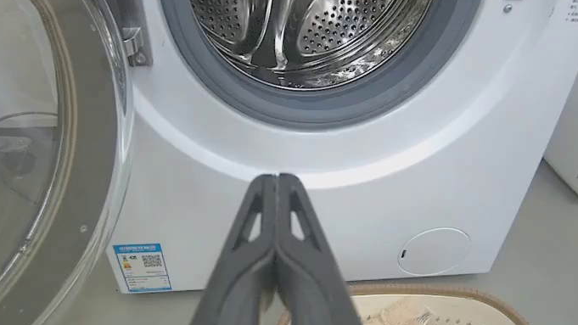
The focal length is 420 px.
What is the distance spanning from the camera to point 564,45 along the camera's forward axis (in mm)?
464

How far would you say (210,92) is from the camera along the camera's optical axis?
492 millimetres

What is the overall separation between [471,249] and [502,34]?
1.140 ft

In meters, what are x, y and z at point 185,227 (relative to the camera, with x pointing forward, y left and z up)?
(0.588, 0.149, -0.093)

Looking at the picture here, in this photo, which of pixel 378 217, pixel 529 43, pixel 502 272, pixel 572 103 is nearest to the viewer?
pixel 529 43

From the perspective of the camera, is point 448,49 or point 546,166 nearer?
point 448,49

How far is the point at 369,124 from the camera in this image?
1.738 ft

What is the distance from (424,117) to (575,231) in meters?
0.534

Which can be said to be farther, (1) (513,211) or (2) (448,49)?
(1) (513,211)

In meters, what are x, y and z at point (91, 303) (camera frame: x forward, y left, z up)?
(0.684, 0.331, -0.235)

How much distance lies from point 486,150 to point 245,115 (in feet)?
1.038

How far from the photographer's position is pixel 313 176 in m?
0.562

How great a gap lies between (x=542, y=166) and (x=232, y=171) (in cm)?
81.6

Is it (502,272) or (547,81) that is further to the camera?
(502,272)

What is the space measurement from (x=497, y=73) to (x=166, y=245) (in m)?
0.500

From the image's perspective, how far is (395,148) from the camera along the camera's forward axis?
55.1 centimetres

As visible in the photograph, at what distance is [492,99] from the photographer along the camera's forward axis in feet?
1.658

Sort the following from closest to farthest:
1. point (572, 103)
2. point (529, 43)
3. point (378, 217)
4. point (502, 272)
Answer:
point (529, 43), point (378, 217), point (502, 272), point (572, 103)

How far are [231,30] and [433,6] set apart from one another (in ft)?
1.435

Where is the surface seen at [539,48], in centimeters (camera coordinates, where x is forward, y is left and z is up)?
(46.5, -28.1, 12.8)

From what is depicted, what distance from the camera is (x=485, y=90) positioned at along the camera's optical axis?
511 mm

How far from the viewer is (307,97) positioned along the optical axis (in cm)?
52.8

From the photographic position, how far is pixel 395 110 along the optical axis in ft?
1.713
